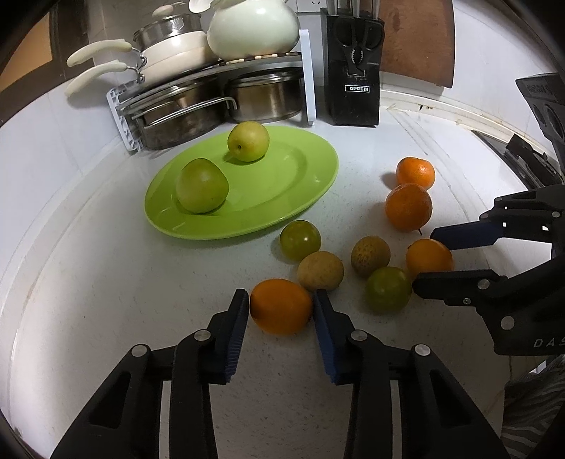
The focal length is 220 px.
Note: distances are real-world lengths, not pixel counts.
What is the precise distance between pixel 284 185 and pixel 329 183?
5.0cm

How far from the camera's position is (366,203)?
18.9cm

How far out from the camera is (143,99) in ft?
0.865

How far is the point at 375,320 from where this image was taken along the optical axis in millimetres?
120

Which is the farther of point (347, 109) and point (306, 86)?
point (347, 109)

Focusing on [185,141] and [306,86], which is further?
[185,141]

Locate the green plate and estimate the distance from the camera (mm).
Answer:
(300, 198), 178 mm

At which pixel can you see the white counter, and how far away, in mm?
(106, 300), 148 mm

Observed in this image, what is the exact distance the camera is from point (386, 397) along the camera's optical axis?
1.76 inches

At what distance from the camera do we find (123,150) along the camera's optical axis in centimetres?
36.1

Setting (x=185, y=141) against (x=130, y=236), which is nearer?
(x=130, y=236)

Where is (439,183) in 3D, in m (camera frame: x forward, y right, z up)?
(0.202, 0.191, 0.068)

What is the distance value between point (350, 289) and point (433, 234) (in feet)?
0.251

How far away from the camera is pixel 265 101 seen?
1.079 feet

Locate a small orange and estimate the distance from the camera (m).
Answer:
[281, 305], 0.107 m

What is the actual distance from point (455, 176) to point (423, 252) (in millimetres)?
195

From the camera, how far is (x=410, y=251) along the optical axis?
0.412ft

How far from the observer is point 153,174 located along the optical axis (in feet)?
0.953

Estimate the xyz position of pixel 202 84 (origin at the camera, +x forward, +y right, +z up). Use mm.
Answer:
(302, -140, 282)

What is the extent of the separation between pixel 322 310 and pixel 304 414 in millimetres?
62
